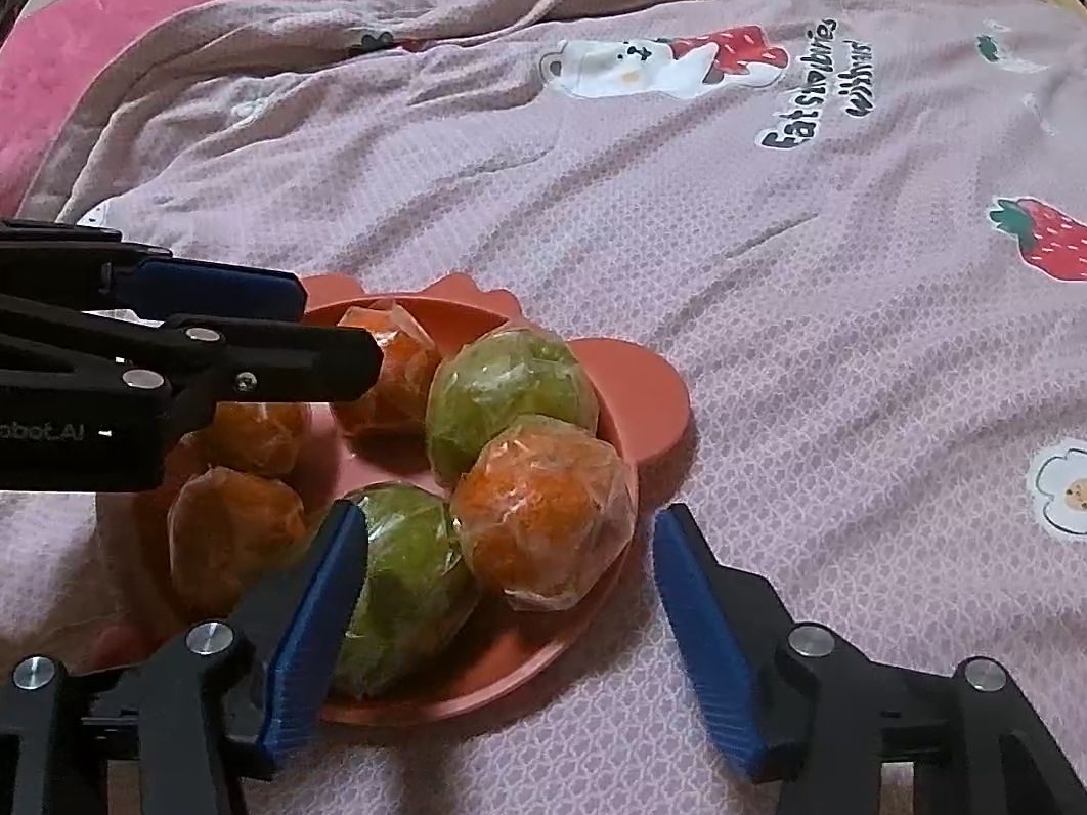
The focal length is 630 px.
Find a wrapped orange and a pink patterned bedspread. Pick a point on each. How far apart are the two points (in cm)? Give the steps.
Wrapped orange: pixel (548, 511), depth ~ 11.9 cm
Pink patterned bedspread: pixel (874, 301), depth ~ 18.0 cm
Gap in the image plane ~ 12.2 cm
Depth gap = 18.0 - 11.9 = 6.1 cm
Distance = sqrt(gap in the image plane**2 + depth gap**2) = sqrt(12.2**2 + 6.1**2) = 13.6 cm
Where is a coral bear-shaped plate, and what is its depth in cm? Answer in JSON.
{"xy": [649, 394], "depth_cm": 16.3}
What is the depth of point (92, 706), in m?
0.060
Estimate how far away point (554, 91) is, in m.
0.352
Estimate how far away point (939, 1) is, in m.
0.442
